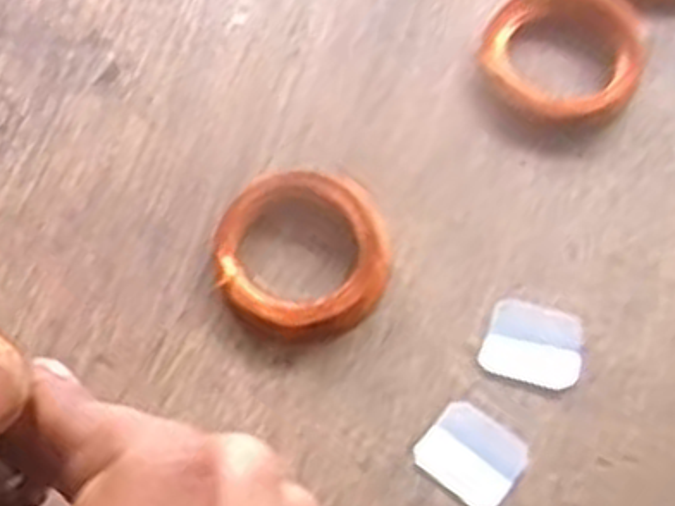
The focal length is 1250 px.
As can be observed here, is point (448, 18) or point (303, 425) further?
point (448, 18)

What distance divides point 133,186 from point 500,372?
4.35 inches

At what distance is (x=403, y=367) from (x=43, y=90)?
5.05 inches

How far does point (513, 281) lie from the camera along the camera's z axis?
0.33 meters

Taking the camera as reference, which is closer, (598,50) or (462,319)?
(462,319)

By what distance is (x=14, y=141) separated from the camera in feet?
1.13

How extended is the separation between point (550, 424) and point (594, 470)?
0.02 meters

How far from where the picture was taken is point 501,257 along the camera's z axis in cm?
33.8

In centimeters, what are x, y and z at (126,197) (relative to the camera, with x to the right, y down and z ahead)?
(-5.7, -1.5, 33.9)

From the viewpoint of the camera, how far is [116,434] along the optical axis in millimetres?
222

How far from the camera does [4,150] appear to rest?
13.46 inches

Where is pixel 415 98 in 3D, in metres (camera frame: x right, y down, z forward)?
(0.022, -0.044, 0.358)

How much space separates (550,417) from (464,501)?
0.105 ft

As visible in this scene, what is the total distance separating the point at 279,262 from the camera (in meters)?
0.33

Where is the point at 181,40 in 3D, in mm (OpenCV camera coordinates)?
(-45, -61, 363)

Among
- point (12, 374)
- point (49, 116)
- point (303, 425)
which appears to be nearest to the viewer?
point (12, 374)

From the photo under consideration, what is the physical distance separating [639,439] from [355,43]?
138mm

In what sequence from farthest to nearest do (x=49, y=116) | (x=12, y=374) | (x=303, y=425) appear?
(x=49, y=116) > (x=303, y=425) > (x=12, y=374)

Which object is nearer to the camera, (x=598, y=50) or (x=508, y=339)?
(x=508, y=339)

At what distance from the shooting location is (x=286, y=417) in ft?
1.02

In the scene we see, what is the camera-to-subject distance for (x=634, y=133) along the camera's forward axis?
14.09 inches

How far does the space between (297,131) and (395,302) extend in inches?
2.27

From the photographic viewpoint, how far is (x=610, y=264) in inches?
13.34
